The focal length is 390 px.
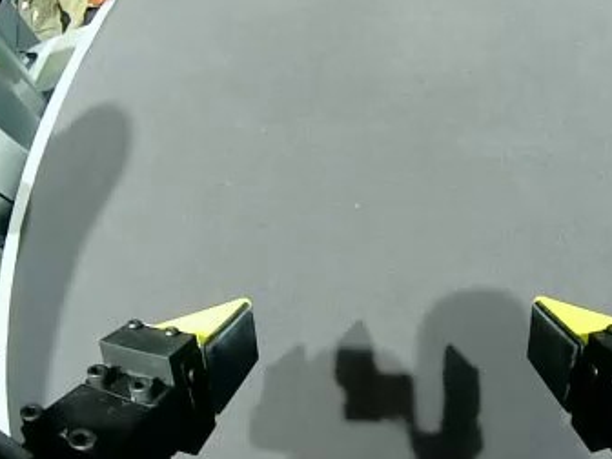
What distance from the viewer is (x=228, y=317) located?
0.111 meters

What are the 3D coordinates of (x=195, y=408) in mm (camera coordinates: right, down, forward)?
(-29, 45, 86)

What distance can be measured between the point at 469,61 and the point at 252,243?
0.740 ft

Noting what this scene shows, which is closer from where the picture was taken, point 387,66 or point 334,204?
point 334,204

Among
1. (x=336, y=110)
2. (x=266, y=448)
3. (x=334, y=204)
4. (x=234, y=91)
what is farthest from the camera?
(x=234, y=91)

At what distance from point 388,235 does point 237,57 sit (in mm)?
218

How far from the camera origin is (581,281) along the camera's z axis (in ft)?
0.666

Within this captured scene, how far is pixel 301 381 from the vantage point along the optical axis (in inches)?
9.03

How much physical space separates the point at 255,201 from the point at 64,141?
25.4 cm

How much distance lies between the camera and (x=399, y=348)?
222 mm

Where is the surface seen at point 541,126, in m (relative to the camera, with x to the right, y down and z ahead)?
(0.176, -0.074, 0.244)

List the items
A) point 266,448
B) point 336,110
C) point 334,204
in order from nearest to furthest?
point 266,448 < point 334,204 < point 336,110

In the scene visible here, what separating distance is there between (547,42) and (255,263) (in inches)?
12.18

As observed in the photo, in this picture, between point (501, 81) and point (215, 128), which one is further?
point (215, 128)

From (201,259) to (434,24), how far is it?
279 millimetres

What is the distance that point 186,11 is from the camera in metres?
0.381

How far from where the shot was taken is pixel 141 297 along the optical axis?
0.273 m

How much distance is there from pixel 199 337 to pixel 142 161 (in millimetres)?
261

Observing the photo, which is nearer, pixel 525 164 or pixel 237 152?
pixel 525 164

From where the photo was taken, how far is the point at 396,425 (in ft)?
0.681

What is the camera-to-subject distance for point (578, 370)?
72 mm

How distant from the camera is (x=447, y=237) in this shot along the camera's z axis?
0.776 feet

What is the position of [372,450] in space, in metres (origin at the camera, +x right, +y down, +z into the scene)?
(0.032, 0.136, 0.206)
